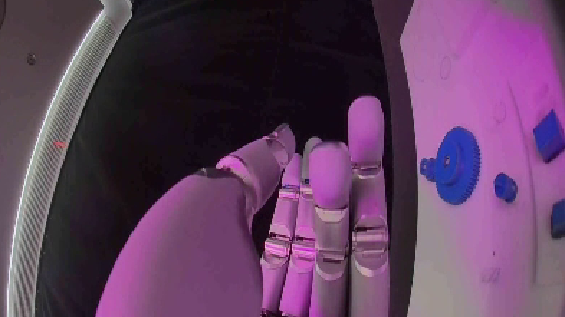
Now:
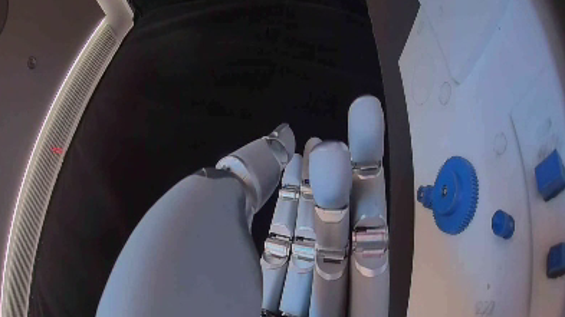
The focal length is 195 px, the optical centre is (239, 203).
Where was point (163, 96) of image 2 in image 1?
[164, 85]
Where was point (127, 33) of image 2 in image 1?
[126, 24]
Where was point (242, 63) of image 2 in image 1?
[243, 49]
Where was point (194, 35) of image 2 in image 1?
[194, 22]
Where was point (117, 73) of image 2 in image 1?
[117, 65]
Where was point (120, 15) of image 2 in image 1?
[118, 6]
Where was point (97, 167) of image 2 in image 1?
[100, 158]
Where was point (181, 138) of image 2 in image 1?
[184, 125]
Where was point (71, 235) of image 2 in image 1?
[76, 228]
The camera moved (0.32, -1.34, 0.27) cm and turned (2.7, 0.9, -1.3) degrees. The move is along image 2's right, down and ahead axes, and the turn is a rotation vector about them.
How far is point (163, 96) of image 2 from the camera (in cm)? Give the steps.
Match in image 1: (164, 85)
Lens distortion: too large to triangulate
Depth ≈ 86.8 cm
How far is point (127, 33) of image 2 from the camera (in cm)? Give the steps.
Match in image 1: (126, 24)
Lens distortion: too large to triangulate
Depth ≈ 129.0 cm
